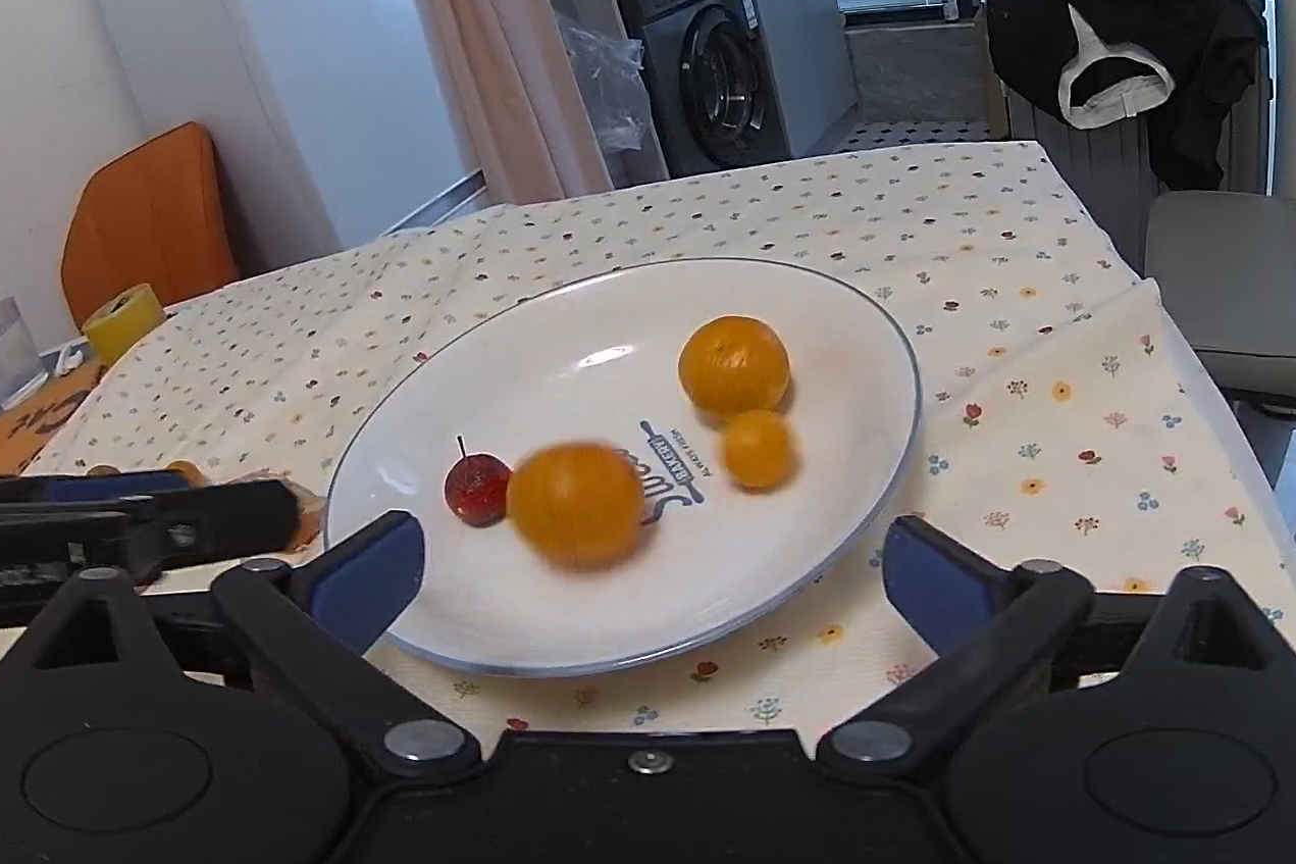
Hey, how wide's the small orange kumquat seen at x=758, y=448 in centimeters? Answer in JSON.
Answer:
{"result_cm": 2.5}
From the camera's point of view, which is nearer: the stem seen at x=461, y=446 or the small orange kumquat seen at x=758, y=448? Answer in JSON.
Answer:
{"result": "small orange kumquat"}
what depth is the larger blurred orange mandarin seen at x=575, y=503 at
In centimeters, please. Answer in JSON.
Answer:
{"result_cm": 22.1}
